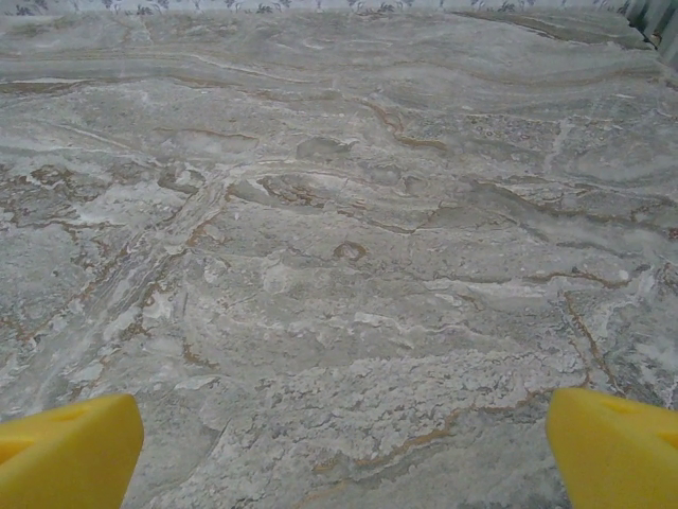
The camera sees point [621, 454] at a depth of 7.2 centimeters.
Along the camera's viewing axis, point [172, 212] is 21.2 centimeters out.
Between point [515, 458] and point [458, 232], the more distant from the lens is point [458, 232].
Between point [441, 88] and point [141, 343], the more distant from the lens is point [441, 88].
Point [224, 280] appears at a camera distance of 18.6 centimeters.
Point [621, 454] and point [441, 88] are 25.9 centimeters apart.
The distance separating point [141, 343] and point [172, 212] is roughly 7.3 centimeters.
